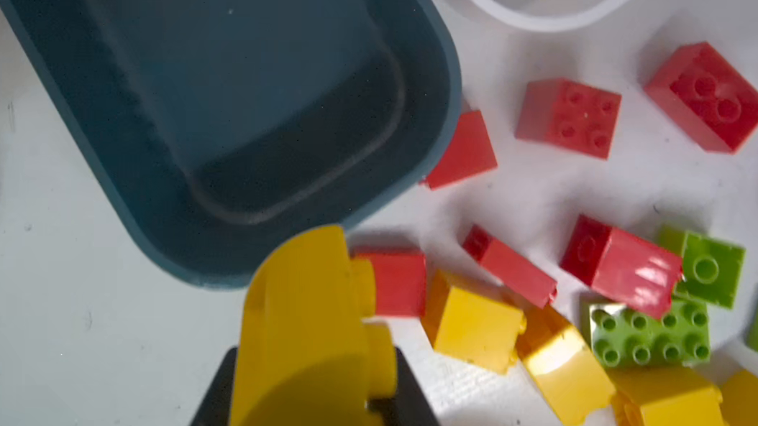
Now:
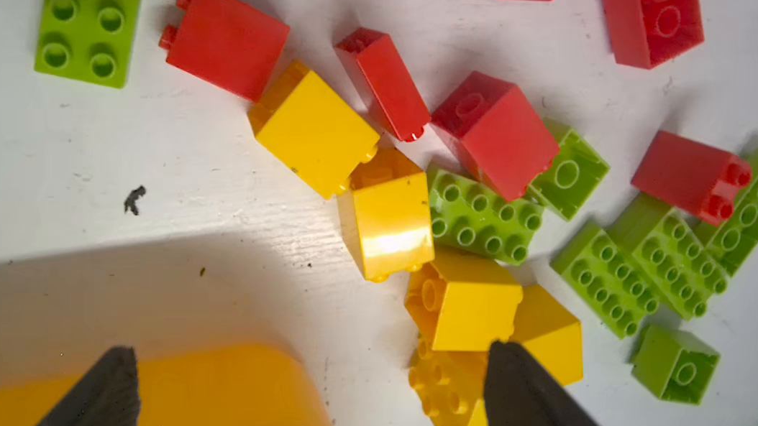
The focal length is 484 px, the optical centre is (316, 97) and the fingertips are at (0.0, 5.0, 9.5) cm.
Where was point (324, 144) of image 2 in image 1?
[484, 334]
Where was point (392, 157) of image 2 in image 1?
[543, 315]
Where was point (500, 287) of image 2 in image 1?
[693, 394]
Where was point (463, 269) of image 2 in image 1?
[650, 388]
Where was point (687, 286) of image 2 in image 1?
out of view
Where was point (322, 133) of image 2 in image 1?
[479, 327]
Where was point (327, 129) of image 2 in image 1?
[481, 323]
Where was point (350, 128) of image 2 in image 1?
[498, 315]
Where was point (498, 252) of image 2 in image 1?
[681, 356]
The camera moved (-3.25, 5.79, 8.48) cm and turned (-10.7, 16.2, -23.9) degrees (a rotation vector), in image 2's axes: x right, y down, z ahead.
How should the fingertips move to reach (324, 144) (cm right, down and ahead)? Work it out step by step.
In image 1: (484, 334)
Lens distortion: small, but non-square pixels can throw off triangulation
Estimated depth: about 18.7 cm
Right of the camera = (x - centre x) * depth / focal length = (324 - 316) * 18.7 / 484 = 0.3 cm
Down from the camera = (y - centre y) * depth / focal length = (144 - 97) * 18.7 / 484 = 1.8 cm
From the fingertips = (right, down, depth) - fingertips = (0.3, 1.8, 18.7) - (0.0, 5.0, 9.5) = (0.3, -3.2, 9.2) cm
Would the fingertips close on that exact spot? no
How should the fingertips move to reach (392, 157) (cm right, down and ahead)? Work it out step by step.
In image 1: (543, 315)
Lens distortion: small, but non-square pixels can throw off triangulation
Estimated depth: about 21.6 cm
Right of the camera: about 3.4 cm
Down from the camera: about 2.5 cm
From the fingertips = (right, down, depth) - fingertips = (3.4, 2.5, 21.6) - (0.0, 5.0, 9.5) = (3.4, -2.5, 12.1) cm
Would the fingertips close on that exact spot? no
